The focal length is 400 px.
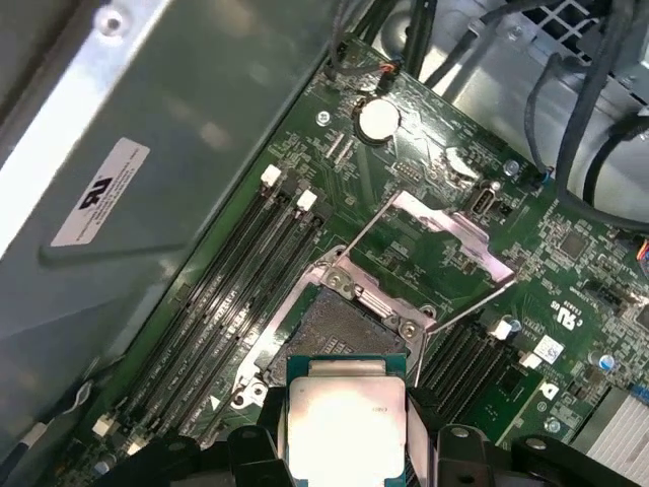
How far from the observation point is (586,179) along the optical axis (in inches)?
8.54

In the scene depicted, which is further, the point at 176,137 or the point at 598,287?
the point at 598,287

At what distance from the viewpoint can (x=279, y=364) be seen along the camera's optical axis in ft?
0.688

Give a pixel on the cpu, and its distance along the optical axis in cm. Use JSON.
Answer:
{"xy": [345, 422], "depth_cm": 14.6}

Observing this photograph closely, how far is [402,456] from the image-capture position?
14.9cm

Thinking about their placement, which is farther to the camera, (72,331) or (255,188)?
(255,188)

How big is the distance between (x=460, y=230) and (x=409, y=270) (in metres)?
0.056

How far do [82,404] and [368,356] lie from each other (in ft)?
0.500

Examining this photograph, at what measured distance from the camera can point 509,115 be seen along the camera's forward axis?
0.727 feet

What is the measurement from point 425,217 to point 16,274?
0.437 ft

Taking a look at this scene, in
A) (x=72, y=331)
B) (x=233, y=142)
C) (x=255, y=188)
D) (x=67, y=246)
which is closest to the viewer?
(x=67, y=246)

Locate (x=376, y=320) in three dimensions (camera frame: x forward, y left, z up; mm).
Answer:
(212, -28, -37)

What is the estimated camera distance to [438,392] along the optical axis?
0.693 feet

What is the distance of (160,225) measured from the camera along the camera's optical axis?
14.7cm

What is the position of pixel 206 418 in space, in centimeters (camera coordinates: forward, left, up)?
(21.3, 6.2, -9.0)

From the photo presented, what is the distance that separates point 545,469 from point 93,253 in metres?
0.131

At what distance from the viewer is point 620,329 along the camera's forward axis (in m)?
0.216

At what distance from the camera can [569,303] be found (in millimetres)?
215
